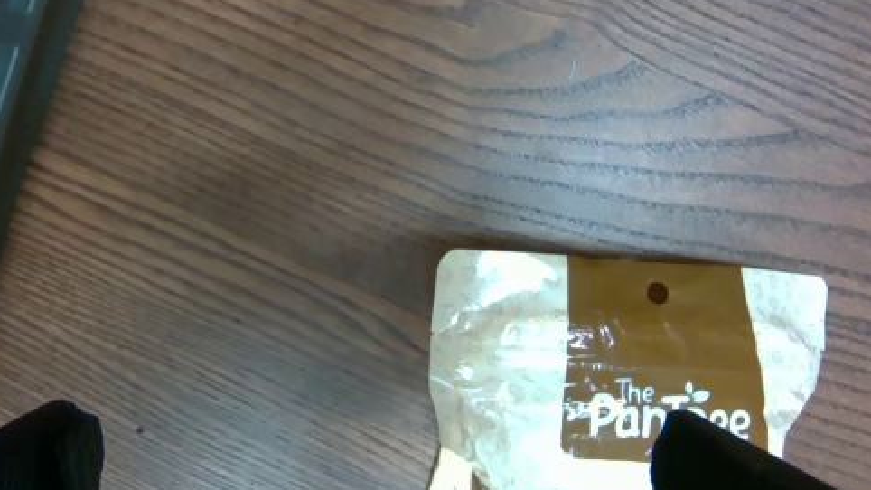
Q: Question for the scene: gripper goes 1.5 in ahead in its facing direction — is the brown snack bag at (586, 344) still beyond it?
A: yes
Q: Tell me whether the brown snack bag sits left of the fingers.
A: no
